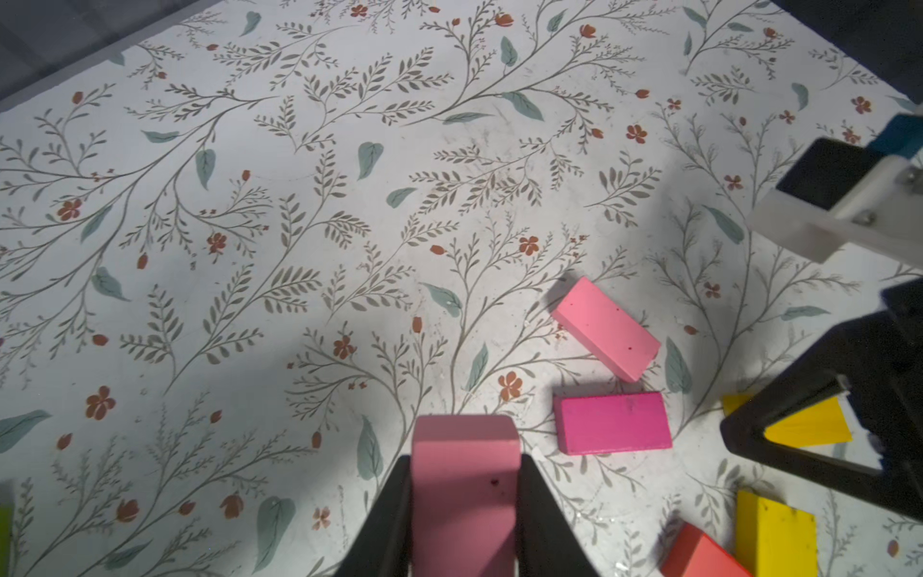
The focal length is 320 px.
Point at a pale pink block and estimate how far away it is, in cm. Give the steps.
Position in the image: (466, 455)
Edges: (412, 495), (516, 495)
Apparent size = 516 − 412 = 104 px
True size ≈ 2.5 cm
Distance = focal length × true size / apparent size = 320 × 2.5 / 104 = 7.7 cm
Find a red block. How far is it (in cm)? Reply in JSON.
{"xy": [697, 558], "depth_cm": 16.5}
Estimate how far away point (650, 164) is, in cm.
24.6
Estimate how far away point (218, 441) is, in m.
0.185
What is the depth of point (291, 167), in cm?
23.7
